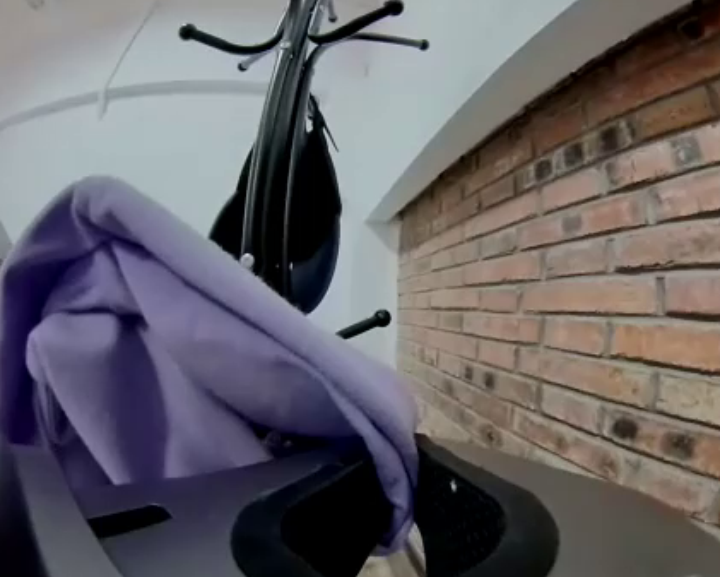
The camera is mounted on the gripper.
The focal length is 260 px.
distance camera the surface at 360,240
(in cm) Maybe 106.3 cm.
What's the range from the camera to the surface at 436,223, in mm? The camera is 752 mm from the surface at 436,223.
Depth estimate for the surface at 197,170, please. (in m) I'd estimate 1.055 m.
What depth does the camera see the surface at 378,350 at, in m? Its depth is about 1.031 m.
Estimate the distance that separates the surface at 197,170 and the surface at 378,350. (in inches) Somewhere around 44.6 in.
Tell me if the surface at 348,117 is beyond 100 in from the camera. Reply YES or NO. NO
